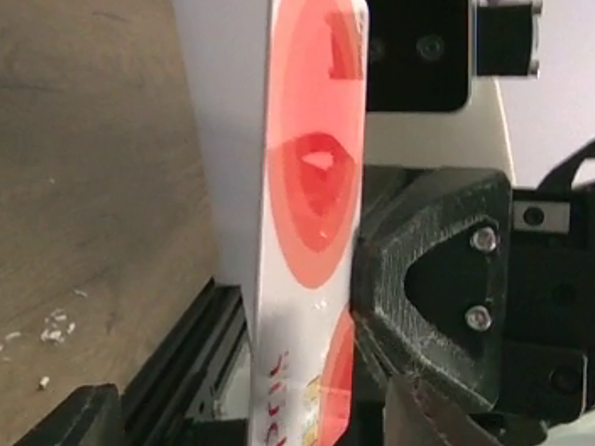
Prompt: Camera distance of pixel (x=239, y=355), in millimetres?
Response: Around 726 millimetres

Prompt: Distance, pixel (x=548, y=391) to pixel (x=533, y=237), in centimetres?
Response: Around 4.5 centimetres

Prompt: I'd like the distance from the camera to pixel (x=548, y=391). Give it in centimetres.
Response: Around 18.8 centimetres

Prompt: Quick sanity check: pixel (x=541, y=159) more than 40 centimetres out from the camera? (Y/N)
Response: Y

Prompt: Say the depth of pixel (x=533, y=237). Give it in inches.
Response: Around 8.1 inches

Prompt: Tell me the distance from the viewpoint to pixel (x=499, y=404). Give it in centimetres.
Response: Around 19.0 centimetres

